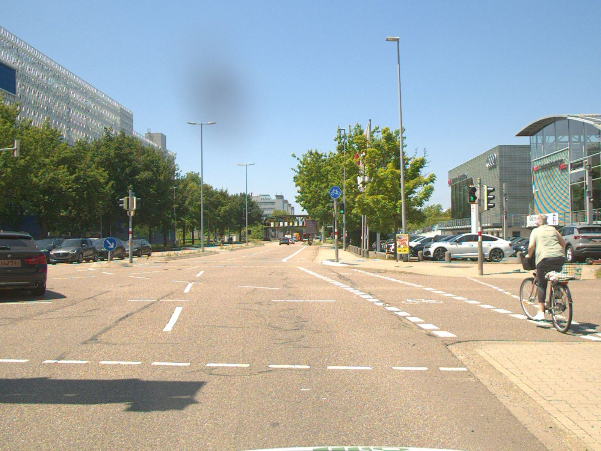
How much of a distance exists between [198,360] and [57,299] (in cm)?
768

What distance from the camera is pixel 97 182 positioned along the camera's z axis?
66533 mm

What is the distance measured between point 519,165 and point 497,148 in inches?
133

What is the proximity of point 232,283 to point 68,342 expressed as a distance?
9.37 m

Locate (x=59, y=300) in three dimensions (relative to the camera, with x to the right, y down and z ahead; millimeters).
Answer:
(-5304, 1570, 13620)

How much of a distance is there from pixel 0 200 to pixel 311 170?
96.5 ft

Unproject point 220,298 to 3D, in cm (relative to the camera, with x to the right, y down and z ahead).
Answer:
(-179, 155, 1368)

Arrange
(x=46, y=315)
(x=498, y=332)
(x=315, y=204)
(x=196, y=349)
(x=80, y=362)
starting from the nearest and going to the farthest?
(x=80, y=362), (x=196, y=349), (x=498, y=332), (x=46, y=315), (x=315, y=204)

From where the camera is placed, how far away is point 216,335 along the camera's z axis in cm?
888

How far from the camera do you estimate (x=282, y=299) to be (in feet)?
43.9

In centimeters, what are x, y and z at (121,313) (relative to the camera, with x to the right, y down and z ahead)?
(-323, 152, 1117)

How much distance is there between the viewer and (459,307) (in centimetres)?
1163

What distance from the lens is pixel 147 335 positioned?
8.89 meters

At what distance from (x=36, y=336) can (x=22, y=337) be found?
0.86ft

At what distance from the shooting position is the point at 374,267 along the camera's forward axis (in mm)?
24447

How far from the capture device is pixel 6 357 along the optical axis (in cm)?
730

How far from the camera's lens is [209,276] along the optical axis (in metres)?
20.9

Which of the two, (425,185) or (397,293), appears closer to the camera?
(397,293)

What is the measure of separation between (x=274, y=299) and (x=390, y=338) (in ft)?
17.0

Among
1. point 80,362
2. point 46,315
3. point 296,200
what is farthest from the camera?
point 296,200

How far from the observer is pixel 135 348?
25.7ft

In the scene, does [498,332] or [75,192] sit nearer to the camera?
[498,332]

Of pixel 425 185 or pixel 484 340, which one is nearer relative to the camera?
pixel 484 340
